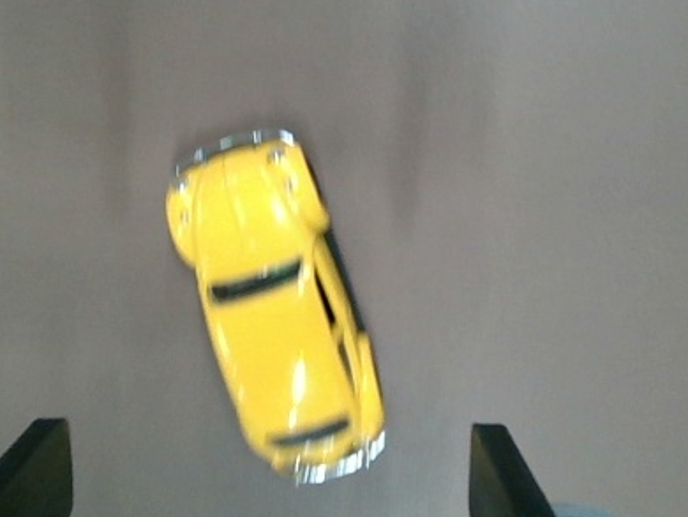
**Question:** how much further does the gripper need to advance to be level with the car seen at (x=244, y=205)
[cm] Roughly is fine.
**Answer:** 4cm

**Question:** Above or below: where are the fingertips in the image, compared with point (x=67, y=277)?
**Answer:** below

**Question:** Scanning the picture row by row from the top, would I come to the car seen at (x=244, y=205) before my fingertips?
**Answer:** yes

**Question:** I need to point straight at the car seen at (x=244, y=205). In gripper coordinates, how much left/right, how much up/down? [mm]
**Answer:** left 12mm; up 50mm

